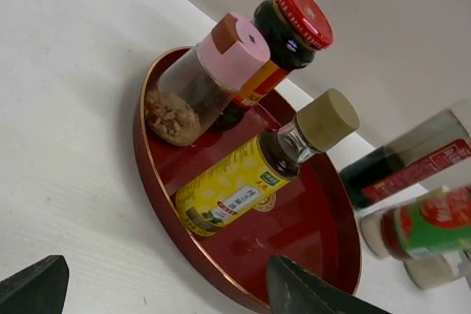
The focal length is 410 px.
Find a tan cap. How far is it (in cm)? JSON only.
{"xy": [328, 119], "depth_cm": 22.7}
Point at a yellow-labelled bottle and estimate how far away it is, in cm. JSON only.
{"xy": [265, 163], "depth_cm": 25.3}
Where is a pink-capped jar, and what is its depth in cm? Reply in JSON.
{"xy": [198, 86], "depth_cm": 32.2}
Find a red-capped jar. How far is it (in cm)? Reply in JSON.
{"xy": [294, 24], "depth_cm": 32.0}
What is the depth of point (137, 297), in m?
0.278
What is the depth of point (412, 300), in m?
0.551
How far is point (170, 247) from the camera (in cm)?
31.7
